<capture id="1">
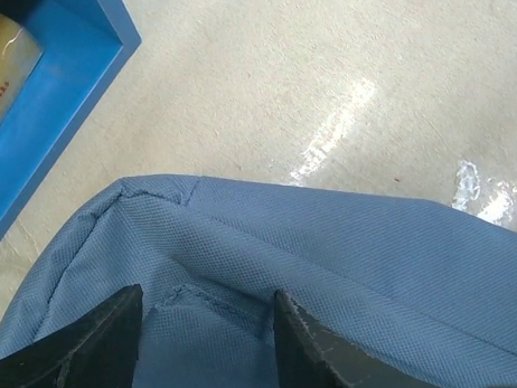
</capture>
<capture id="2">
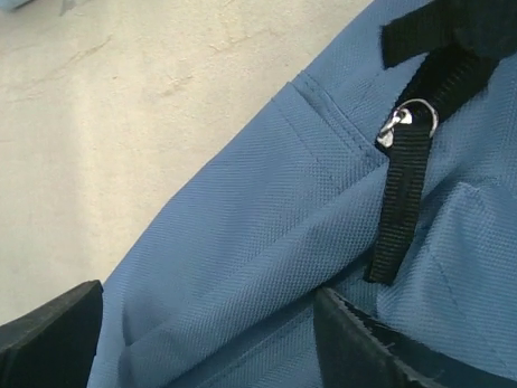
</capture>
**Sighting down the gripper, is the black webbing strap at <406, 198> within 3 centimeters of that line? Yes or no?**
No

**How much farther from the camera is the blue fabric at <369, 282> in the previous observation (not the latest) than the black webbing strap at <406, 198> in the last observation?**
4.5 centimeters

